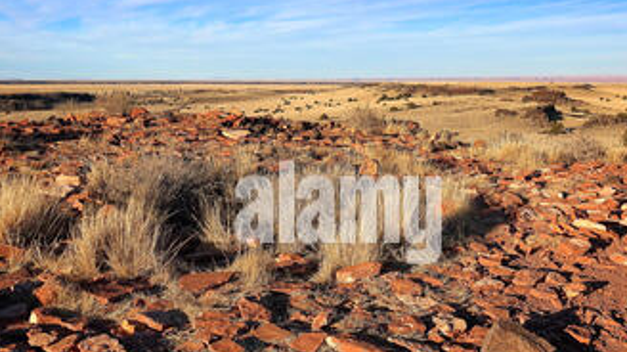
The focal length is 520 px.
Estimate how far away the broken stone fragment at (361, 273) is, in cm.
417.6
